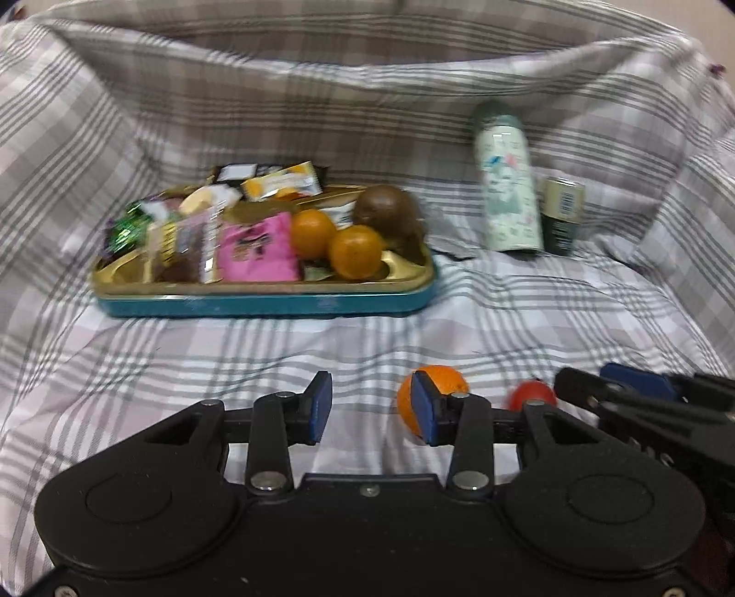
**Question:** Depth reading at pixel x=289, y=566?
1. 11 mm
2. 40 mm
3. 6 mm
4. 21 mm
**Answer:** 2. 40 mm

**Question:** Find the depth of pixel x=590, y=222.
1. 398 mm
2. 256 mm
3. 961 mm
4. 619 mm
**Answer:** 1. 398 mm

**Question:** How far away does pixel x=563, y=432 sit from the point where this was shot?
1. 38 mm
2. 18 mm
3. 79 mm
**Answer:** 3. 79 mm

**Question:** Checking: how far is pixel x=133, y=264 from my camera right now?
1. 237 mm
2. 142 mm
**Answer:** 1. 237 mm

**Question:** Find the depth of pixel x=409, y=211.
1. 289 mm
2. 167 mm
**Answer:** 1. 289 mm

